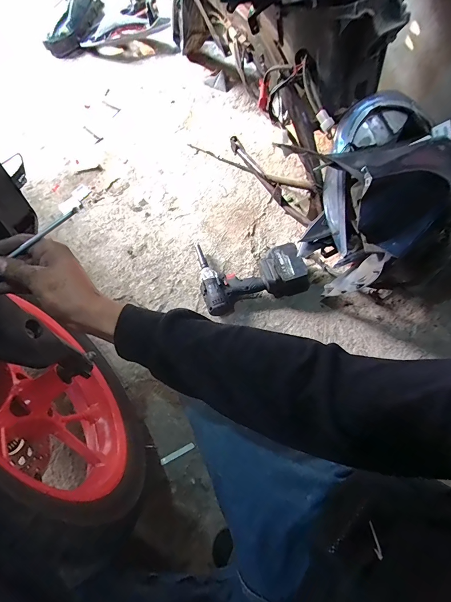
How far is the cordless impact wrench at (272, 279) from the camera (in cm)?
83.3
